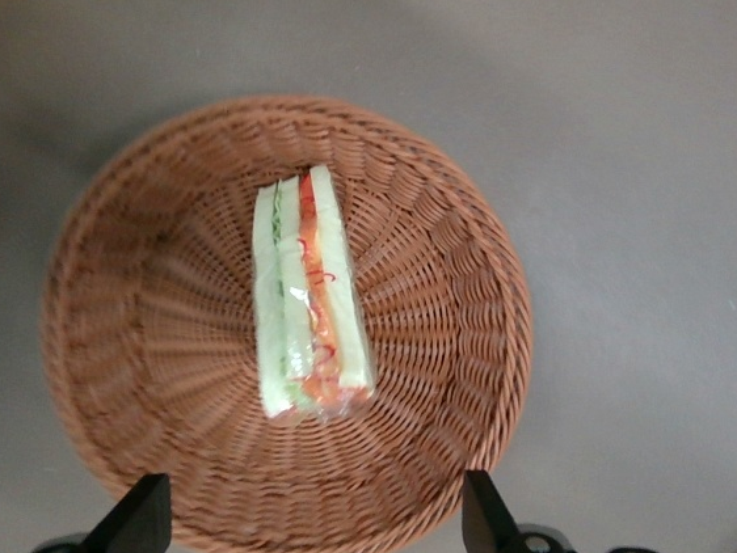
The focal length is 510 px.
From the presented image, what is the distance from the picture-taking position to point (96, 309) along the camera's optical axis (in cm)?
32.1

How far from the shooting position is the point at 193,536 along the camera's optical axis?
1.052 feet

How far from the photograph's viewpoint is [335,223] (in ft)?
0.90

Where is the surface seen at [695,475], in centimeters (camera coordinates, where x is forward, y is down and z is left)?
(36.0, 14.5, -23.9)

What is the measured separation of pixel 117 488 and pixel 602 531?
336 mm

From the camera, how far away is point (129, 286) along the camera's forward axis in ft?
1.10

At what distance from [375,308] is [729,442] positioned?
276mm

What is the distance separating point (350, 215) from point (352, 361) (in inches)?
4.82

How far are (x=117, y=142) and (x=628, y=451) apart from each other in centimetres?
41.4

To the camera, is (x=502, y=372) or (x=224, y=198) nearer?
(x=502, y=372)

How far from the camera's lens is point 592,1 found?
12.62 inches

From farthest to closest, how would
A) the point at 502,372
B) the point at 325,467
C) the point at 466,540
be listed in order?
1. the point at 325,467
2. the point at 502,372
3. the point at 466,540

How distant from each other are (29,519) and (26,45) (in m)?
0.33

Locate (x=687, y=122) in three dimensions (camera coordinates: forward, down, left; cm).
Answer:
(32.8, -10.2, -21.2)

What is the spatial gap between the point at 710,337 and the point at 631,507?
13.7cm

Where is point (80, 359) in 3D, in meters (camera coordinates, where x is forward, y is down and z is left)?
(0.316, 0.051, 0.176)

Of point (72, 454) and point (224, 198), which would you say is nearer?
point (224, 198)

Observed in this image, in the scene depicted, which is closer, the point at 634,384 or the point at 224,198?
the point at 224,198

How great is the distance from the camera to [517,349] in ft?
0.97

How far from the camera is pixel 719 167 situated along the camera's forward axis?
0.33m

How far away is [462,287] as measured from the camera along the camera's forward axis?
0.33m

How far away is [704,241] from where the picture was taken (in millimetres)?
338

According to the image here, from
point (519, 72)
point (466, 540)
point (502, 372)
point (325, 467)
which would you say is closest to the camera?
point (466, 540)
